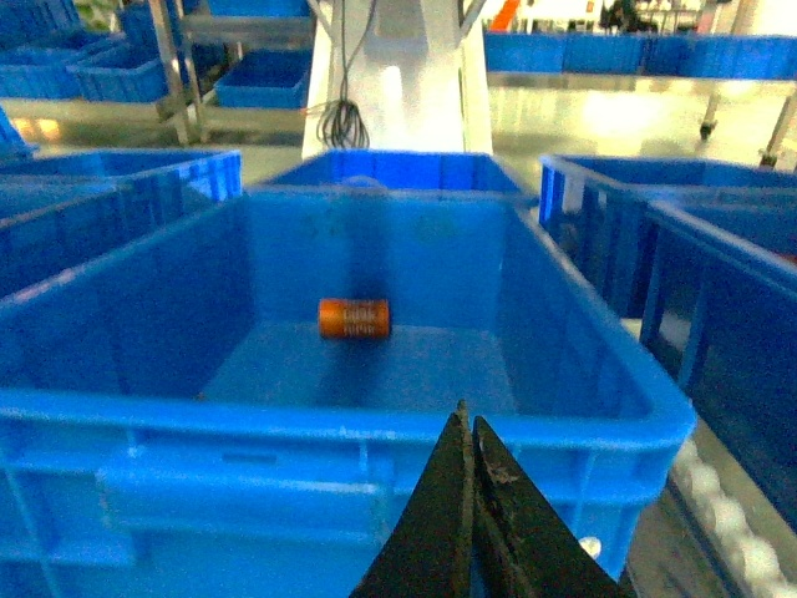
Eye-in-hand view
the orange cap @ (344,318) est. width: 4.1 centimetres.
the orange cap @ (344,318) long side: 7.7 centimetres.
farther from lens, the orange cap @ (344,318) or the large deep blue container @ (197,449): The orange cap.
